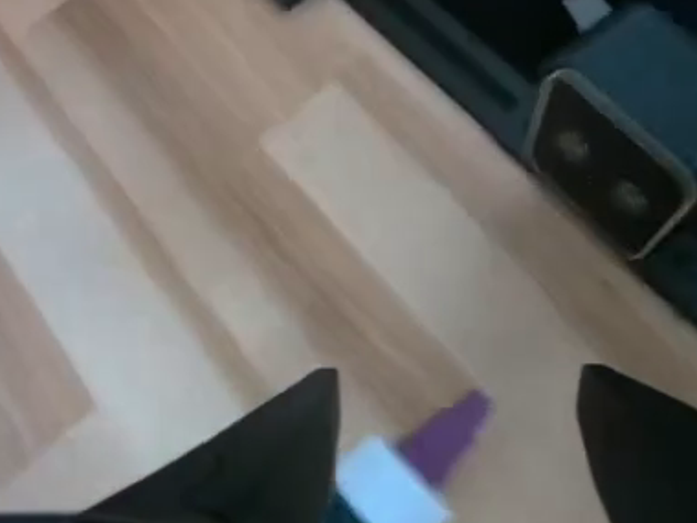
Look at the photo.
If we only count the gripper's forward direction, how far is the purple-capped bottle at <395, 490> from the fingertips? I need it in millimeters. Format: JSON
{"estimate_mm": 10}
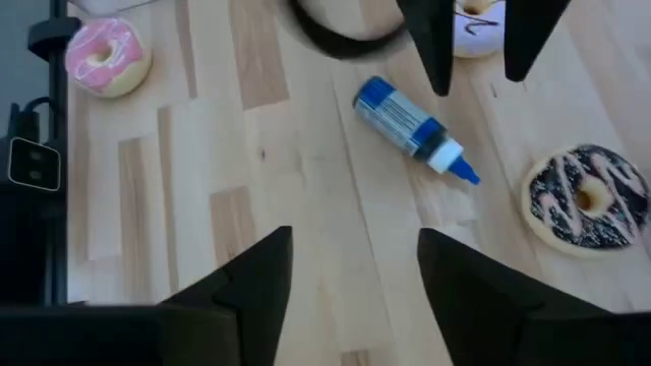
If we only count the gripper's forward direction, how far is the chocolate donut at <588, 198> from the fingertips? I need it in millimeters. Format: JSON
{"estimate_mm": 128}
